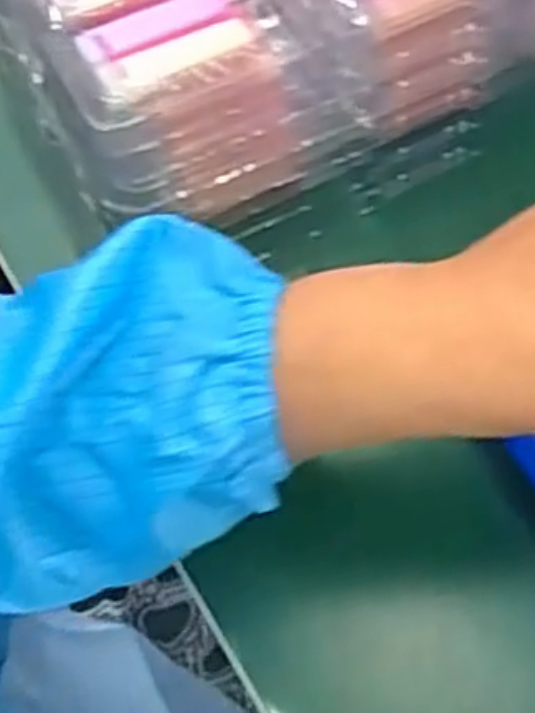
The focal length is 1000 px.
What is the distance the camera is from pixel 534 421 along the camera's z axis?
29.4cm

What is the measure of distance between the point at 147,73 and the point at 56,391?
125 millimetres

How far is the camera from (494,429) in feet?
0.975

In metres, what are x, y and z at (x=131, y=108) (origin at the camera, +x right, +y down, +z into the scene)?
(-0.048, -0.089, 0.356)

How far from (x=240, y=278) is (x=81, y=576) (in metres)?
0.109

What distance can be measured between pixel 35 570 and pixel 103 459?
0.163 feet

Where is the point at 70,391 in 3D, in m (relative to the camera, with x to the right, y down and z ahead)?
(-0.058, 0.009, 0.314)

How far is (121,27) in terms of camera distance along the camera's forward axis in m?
0.380

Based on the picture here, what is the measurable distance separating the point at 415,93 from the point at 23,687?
1.006 feet

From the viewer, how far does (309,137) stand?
38.8 centimetres

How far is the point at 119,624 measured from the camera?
0.517 meters

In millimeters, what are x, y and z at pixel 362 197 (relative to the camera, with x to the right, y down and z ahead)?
(43, -72, 439)

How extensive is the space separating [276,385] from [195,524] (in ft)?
0.201

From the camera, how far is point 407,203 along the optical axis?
0.456 metres

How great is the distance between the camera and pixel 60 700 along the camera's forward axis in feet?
1.576

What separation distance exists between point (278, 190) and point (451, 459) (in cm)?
12.8

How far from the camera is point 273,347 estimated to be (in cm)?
30.1

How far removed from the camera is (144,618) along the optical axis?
0.525 meters
